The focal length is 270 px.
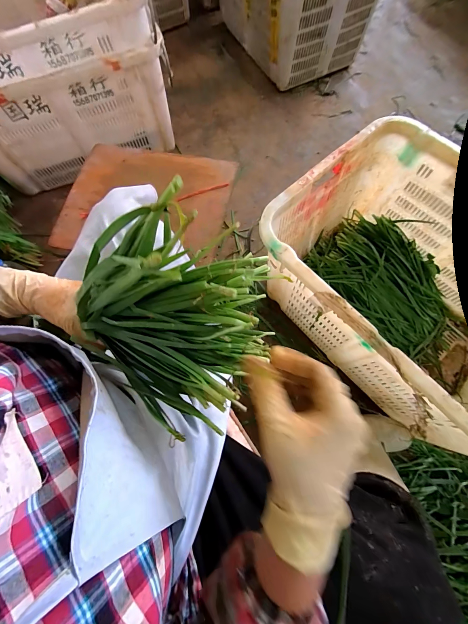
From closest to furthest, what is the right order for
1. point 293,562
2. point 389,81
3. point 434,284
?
point 293,562 → point 434,284 → point 389,81

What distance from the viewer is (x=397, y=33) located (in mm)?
1114

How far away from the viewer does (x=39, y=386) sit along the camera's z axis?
0.734ft

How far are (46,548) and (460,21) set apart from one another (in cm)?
184.0

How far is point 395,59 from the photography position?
1070 mm

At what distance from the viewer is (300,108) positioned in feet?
3.436

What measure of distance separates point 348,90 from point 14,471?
4.685ft

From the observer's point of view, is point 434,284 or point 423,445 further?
point 434,284

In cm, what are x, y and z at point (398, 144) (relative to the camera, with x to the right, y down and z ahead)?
(38.0, -38.7, 62.3)

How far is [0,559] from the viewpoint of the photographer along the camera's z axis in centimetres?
15.0

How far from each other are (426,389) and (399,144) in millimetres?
550

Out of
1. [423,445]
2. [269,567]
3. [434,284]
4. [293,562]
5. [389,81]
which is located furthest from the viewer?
[389,81]

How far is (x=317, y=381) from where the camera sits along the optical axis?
220 millimetres

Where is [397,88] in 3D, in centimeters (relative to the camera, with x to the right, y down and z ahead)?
(62.4, -85.0, 102.8)

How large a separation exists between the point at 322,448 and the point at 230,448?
236mm

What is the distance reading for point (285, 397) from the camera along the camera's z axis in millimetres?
206

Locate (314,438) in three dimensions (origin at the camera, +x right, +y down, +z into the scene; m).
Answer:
(0.059, 0.092, 0.197)

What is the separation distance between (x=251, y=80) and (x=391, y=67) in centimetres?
54.6

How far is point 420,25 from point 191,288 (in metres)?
1.629

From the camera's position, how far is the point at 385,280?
2.495 ft

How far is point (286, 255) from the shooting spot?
0.512m

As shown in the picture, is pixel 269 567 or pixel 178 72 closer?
pixel 269 567

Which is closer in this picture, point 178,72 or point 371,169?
point 371,169
